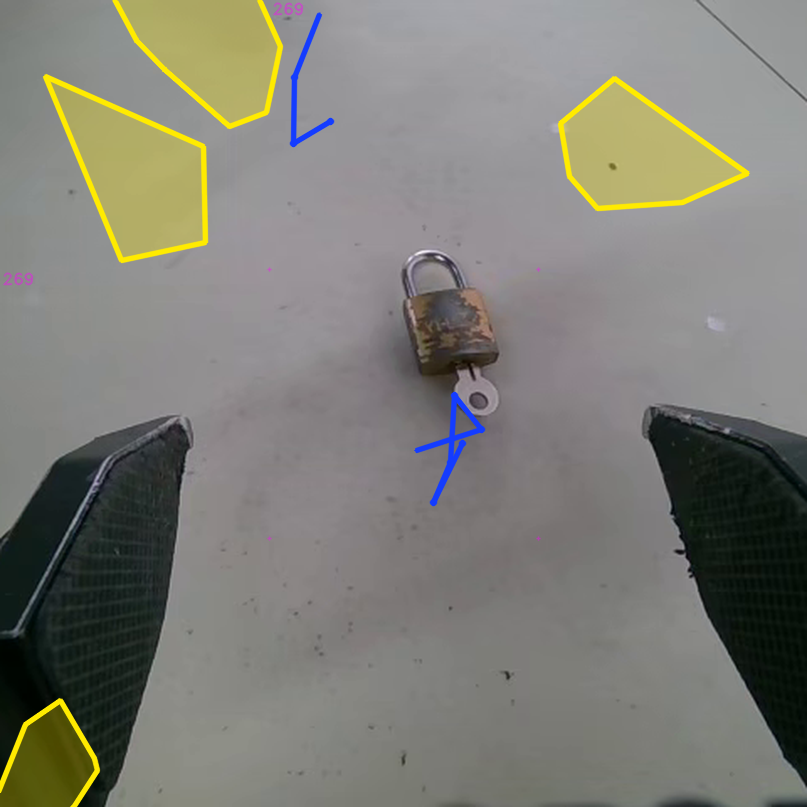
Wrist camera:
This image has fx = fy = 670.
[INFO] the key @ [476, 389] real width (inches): 0.5
